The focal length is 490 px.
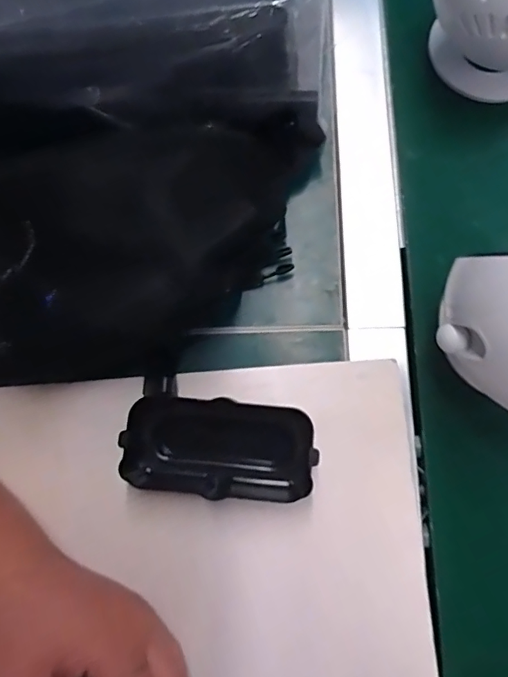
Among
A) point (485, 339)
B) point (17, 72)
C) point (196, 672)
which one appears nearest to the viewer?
point (485, 339)

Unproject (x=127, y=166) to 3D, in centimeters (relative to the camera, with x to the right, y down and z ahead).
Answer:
(-7.4, -10.1, 28.3)

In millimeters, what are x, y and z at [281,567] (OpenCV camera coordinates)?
(19, 134, 321)

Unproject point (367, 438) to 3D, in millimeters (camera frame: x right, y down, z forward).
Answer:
(73, 61, 322)

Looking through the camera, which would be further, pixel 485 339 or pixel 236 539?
pixel 236 539

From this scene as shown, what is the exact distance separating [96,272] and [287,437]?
0.155 meters

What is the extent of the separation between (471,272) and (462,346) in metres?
0.040

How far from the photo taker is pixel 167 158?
28.6 cm

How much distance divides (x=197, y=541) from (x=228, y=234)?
0.189 m

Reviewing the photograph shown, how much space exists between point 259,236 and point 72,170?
0.396 feet

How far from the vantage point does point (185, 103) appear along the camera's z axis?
28.9 centimetres

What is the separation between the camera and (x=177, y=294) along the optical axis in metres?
0.330

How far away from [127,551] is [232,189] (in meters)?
0.227

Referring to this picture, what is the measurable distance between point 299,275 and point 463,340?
12.5 centimetres

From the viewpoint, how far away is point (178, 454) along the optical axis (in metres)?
0.325

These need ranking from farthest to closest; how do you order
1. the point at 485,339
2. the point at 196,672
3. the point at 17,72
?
the point at 196,672
the point at 17,72
the point at 485,339

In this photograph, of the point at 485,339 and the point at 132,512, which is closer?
the point at 485,339

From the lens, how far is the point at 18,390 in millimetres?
345

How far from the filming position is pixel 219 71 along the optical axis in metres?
0.271

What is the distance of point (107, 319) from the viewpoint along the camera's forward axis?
32.8 centimetres

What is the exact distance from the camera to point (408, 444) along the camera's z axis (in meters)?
0.316

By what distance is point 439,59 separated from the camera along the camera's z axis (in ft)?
1.096
